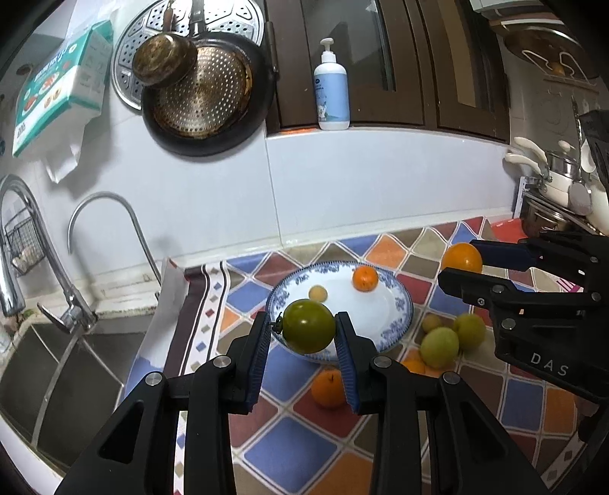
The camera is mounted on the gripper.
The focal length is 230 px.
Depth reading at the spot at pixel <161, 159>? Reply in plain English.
The spot at pixel <161, 159> lies at roughly 334 millimeters from the camera.
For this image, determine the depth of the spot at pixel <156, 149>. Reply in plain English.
The distance from the camera to the spot at pixel <156, 149> is 323 millimeters.
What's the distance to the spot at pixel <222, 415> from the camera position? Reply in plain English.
The spot at pixel <222, 415> sits 51 millimeters from the camera.
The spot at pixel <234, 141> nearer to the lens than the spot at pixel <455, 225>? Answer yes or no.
Yes
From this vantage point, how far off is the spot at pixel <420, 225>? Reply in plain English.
The distance between the camera and the spot at pixel <420, 225> comes out to 467 millimeters.
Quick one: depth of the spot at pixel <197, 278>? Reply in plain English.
Seen from the camera, the spot at pixel <197, 278> lies at a depth of 426 millimeters.
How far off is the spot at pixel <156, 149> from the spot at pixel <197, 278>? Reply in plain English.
From the spot at pixel <197, 278> to the spot at pixel <156, 149> it is 259 millimeters.
